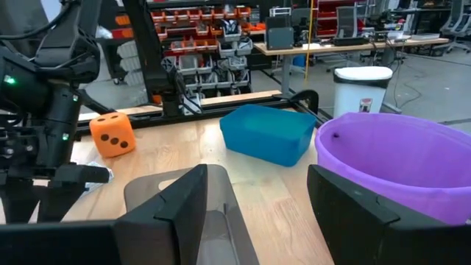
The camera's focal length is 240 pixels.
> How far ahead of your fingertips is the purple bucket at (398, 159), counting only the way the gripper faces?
21.0cm.
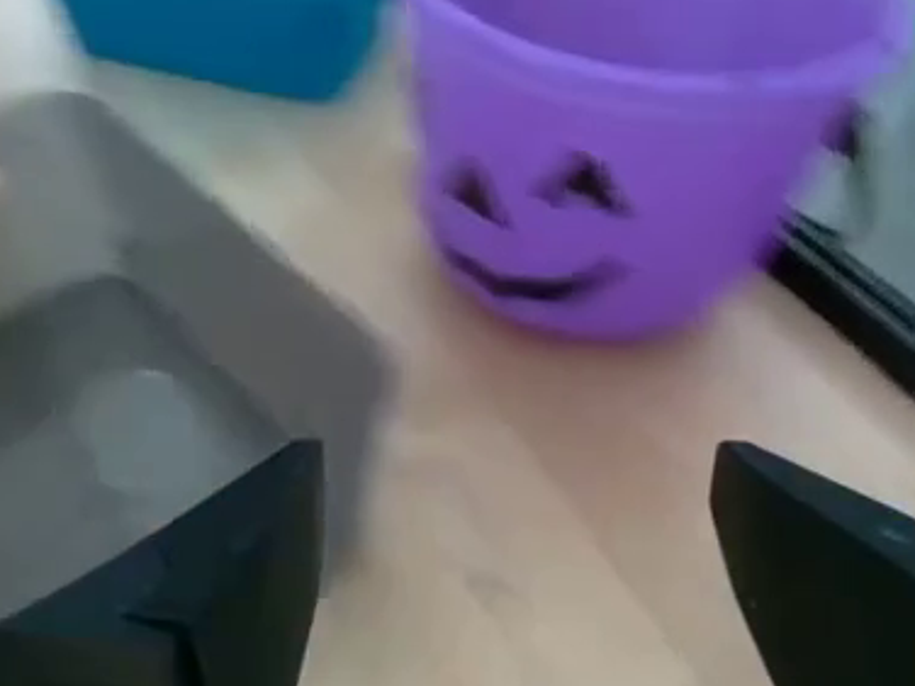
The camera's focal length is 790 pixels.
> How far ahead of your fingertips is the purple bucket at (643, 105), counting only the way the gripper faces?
13.1cm.
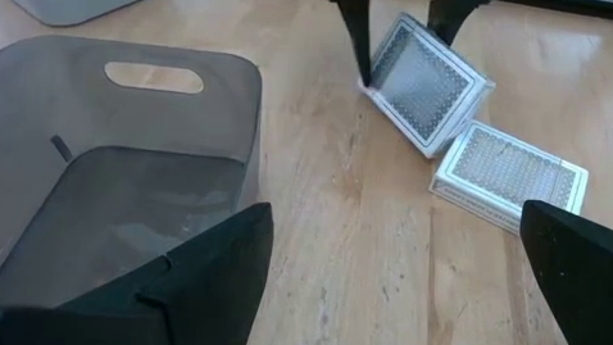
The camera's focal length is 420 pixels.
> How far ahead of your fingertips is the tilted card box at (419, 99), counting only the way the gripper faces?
19.3cm.
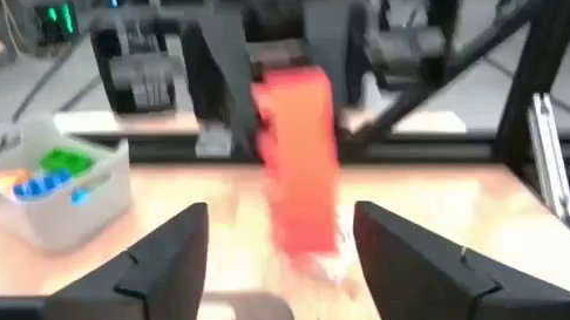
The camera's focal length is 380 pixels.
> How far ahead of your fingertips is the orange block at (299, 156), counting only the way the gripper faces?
2.9cm.
